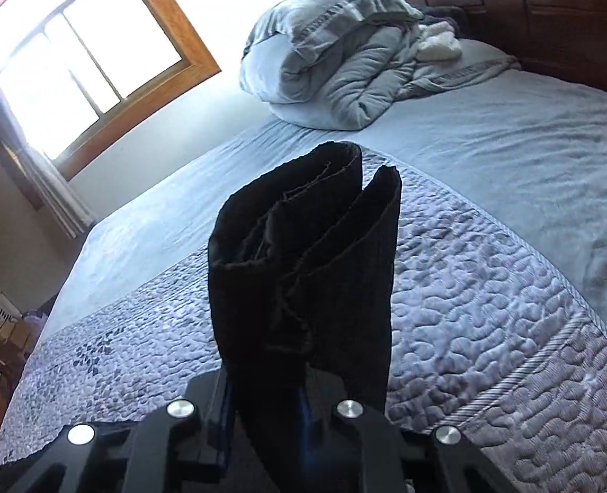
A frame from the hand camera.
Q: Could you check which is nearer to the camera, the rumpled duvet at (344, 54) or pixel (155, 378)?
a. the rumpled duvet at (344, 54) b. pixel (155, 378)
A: b.
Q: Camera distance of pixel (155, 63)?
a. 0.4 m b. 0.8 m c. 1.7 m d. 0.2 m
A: c.
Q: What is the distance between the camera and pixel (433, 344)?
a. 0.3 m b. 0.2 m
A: a.
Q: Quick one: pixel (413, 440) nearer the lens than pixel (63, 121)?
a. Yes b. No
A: a.
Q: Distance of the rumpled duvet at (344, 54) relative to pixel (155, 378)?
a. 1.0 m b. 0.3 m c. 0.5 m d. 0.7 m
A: a.
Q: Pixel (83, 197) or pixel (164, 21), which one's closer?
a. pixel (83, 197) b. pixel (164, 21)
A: b.
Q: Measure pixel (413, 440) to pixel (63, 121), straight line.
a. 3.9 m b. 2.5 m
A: b.
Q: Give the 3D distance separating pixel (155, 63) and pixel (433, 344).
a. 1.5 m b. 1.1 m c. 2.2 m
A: c.
